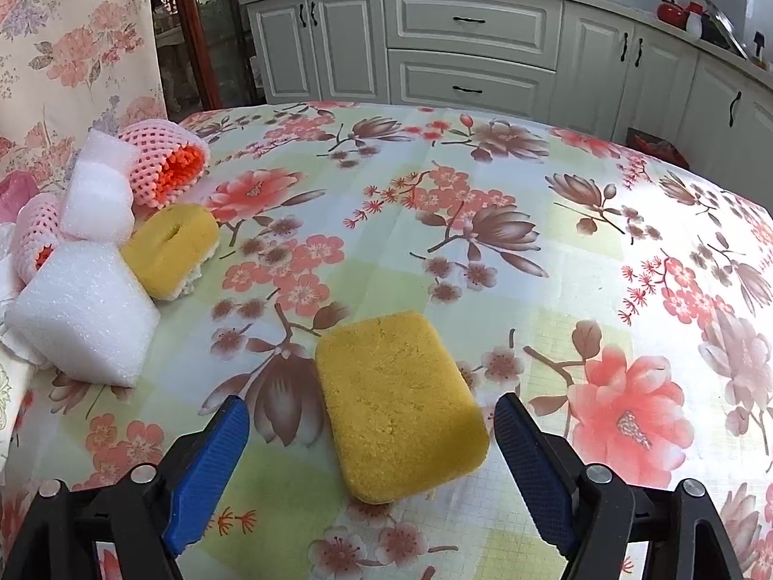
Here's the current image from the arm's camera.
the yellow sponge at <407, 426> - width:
5 cm
